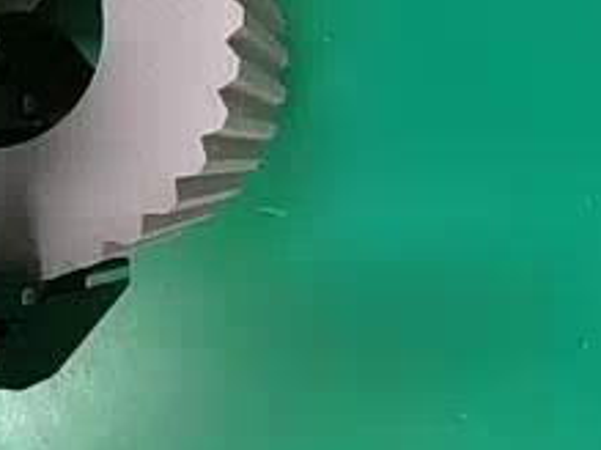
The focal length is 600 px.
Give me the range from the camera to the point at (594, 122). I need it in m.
roughly 0.262 metres
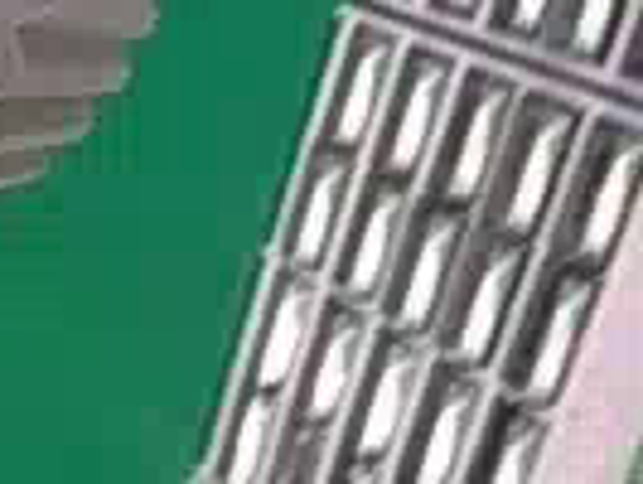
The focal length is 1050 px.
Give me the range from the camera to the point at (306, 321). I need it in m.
roughly 0.655 metres
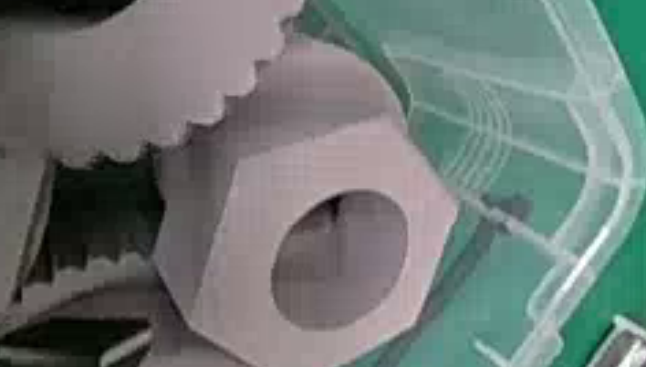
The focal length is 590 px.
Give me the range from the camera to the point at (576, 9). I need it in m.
roughly 0.154 metres
